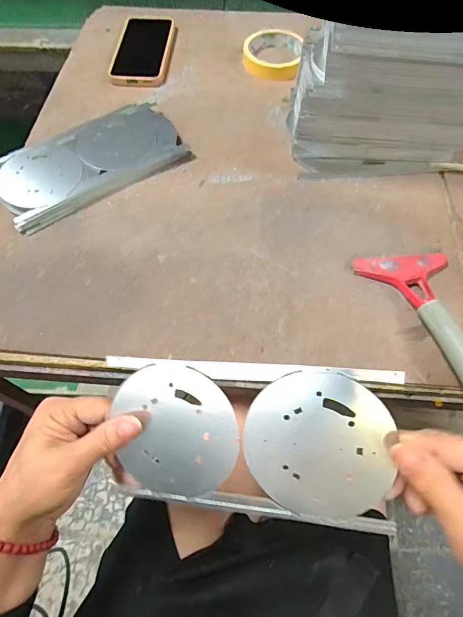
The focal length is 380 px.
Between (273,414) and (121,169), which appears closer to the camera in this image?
(273,414)

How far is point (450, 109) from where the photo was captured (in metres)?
0.408

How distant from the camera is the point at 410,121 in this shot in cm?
42.6

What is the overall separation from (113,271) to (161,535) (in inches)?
10.83

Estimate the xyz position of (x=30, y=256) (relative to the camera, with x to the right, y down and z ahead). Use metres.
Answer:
(-0.216, -0.056, 0.409)

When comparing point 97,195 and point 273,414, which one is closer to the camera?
point 273,414

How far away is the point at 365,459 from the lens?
0.771 feet

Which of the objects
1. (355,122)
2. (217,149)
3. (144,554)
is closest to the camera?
(144,554)

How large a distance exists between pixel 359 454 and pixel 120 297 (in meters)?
0.267

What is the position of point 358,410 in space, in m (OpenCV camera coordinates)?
(0.078, 0.063, 0.234)

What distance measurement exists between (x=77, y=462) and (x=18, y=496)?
0.044 metres

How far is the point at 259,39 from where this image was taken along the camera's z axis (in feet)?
1.867

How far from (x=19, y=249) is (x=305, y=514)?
38.1 cm

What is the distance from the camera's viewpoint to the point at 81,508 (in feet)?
3.279

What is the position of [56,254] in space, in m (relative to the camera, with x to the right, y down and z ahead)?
(-0.188, -0.058, 0.411)

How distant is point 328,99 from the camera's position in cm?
40.4

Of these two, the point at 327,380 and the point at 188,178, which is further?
the point at 188,178

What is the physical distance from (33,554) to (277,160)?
0.464m

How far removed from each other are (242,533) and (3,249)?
398 mm

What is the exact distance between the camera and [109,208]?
442mm

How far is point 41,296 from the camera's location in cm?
38.5

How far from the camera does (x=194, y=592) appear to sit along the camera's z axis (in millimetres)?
367

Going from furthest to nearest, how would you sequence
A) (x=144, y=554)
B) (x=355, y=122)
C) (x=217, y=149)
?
(x=217, y=149)
(x=355, y=122)
(x=144, y=554)
